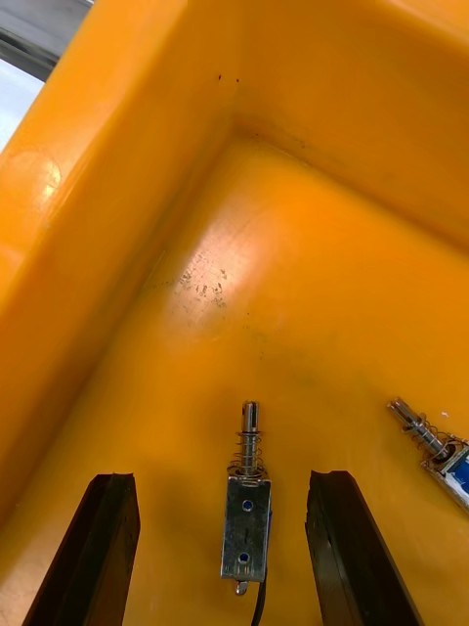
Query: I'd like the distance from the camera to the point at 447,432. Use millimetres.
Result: 133mm
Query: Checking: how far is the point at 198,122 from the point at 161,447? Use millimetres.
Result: 107mm
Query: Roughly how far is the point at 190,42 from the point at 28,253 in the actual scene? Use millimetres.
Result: 58mm
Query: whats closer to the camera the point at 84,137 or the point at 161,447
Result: the point at 84,137
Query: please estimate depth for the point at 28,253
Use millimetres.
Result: 73mm
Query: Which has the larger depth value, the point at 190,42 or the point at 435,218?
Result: the point at 435,218
